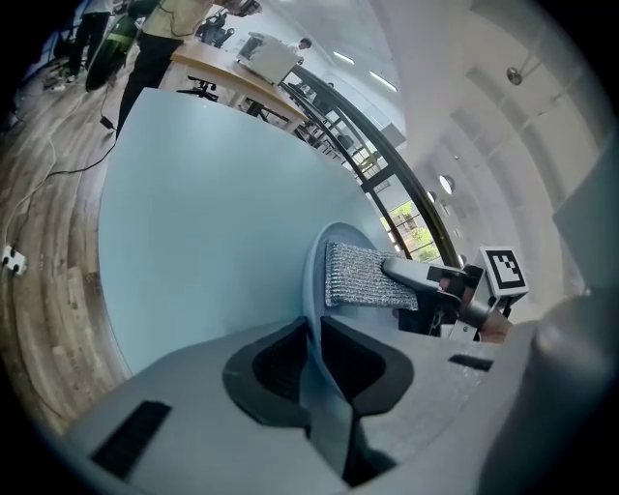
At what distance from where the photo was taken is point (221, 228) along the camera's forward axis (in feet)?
0.38

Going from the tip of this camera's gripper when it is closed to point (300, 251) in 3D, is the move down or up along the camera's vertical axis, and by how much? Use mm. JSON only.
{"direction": "up", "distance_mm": 47}

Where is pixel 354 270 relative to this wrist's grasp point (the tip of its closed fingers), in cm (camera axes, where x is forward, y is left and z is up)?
(6.1, -4.5, 2.5)

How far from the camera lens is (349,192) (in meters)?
0.47

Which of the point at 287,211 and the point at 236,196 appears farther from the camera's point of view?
the point at 287,211

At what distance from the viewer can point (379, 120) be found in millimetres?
3587

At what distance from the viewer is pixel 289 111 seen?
2.192 ft

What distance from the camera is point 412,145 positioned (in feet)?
11.41

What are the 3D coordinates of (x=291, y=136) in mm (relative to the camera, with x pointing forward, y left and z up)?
(345, 52, 302)

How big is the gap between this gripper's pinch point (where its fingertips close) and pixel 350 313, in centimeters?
7.5

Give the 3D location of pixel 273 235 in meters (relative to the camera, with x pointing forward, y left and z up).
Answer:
(0.154, 0.040, 0.012)

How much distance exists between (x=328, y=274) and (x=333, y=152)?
354.8cm

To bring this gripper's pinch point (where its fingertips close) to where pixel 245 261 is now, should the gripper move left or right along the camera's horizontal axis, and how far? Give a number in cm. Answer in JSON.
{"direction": "left", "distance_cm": 6.4}

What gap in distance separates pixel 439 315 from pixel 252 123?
455 millimetres

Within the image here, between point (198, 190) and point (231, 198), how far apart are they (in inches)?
1.30

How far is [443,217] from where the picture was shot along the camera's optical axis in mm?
4668

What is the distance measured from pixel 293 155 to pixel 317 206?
143 millimetres

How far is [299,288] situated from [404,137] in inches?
222.91

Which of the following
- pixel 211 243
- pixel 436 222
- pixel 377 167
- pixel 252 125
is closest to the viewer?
pixel 211 243

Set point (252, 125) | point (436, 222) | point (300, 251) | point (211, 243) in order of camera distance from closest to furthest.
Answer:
1. point (211, 243)
2. point (300, 251)
3. point (252, 125)
4. point (436, 222)

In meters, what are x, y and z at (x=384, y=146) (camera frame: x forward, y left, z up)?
(0.663, -0.405, 0.553)

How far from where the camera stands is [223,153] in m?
0.15

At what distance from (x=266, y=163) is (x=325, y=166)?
26.8cm

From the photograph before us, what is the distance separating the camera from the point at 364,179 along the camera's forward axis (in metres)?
0.79

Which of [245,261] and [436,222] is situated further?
[436,222]

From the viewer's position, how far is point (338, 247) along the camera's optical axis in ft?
0.59
